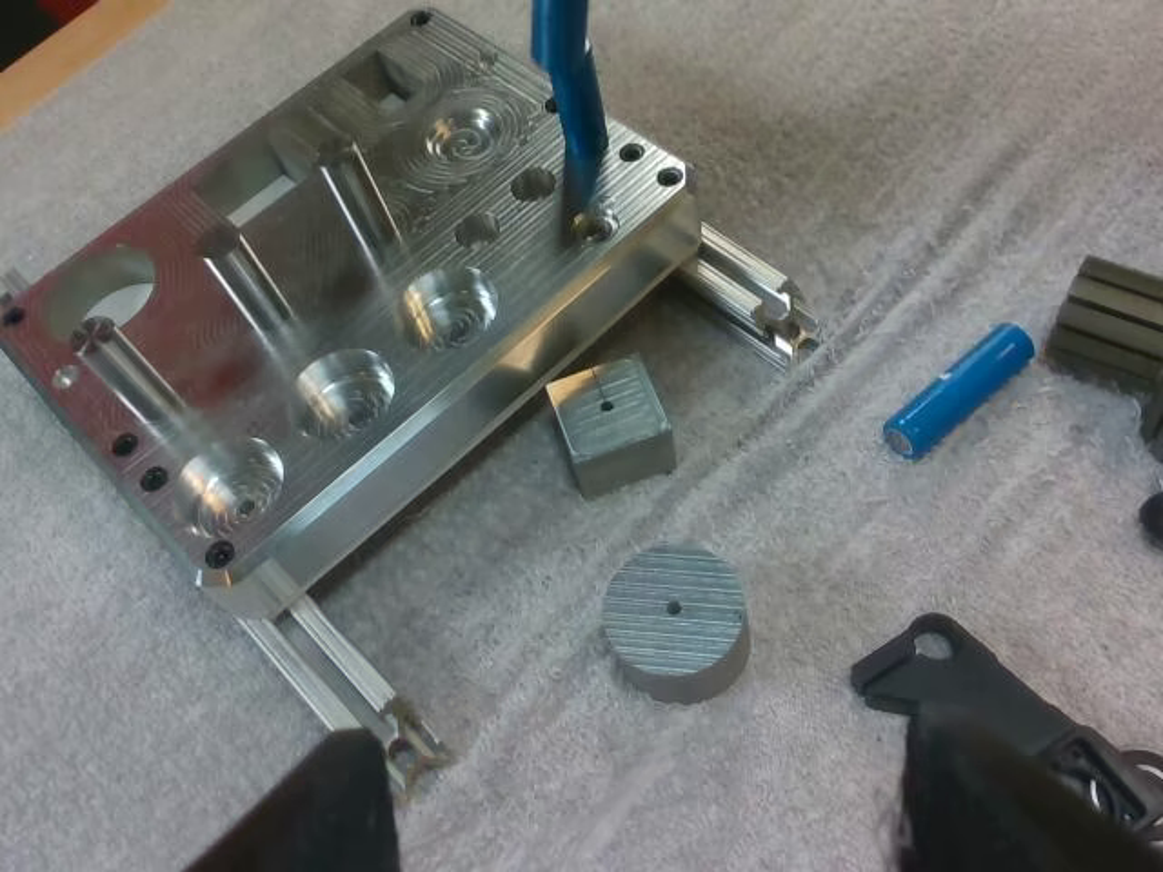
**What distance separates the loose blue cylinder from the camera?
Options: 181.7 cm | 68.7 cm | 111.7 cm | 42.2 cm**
42.2 cm

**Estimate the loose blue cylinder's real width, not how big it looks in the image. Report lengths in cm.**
1.8 cm

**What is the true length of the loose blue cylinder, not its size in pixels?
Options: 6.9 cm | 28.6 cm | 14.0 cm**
6.9 cm

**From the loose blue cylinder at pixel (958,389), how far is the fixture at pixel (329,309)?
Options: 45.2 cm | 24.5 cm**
24.5 cm

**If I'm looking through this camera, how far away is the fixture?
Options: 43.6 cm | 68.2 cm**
43.6 cm

